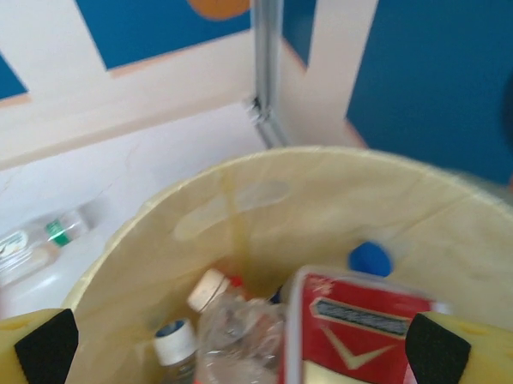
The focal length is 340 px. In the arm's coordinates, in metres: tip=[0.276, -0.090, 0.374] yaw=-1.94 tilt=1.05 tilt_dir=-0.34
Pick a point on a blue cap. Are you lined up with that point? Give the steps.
Blue cap: at (371, 259)
Going straight down, the gripper lands at: (248, 373)
Gap right in the picture ~ 0.091 m
Gap up in the picture ~ 0.081 m
Picture right, in the arm's axes = (cos(yaw), sin(yaw)) = (cos(-1.94), sin(-1.94)) = (-0.361, -0.933)
Picture up, in the arm's axes = (-sin(yaw), cos(yaw)) = (0.933, -0.361)
Move = gap right * picture right + gap up * picture up = 0.091 * (-0.361, -0.933) + 0.081 * (0.933, -0.361) = (0.043, -0.114) m
Target = tip + move = (0.276, -0.090) + (0.043, -0.114) = (0.319, -0.204) m
Distance to move = sqrt(0.043**2 + (-0.114)**2) = 0.122 m
Lined up (within 0.02 m)? 0.122 >= 0.02, so no
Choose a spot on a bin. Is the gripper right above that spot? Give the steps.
Bin: at (281, 210)
Going straight down, the gripper lands at: (248, 373)
Gap right in the picture ~ 0.025 m
Gap up in the picture ~ 0.112 m
Picture right, in the arm's axes = (cos(yaw), sin(yaw)) = (cos(-1.94), sin(-1.94)) = (-0.361, -0.933)
Picture up, in the arm's axes = (-sin(yaw), cos(yaw)) = (0.933, -0.361)
Move = gap right * picture right + gap up * picture up = 0.025 * (-0.361, -0.933) + 0.112 * (0.933, -0.361) = (0.095, -0.064) m
Target = tip + move = (0.276, -0.090) + (0.095, -0.064) = (0.371, -0.154) m
Distance to move = sqrt(0.095**2 + (-0.064)**2) = 0.115 m
Lined up (within 0.02 m)? 0.115 >= 0.02, so no
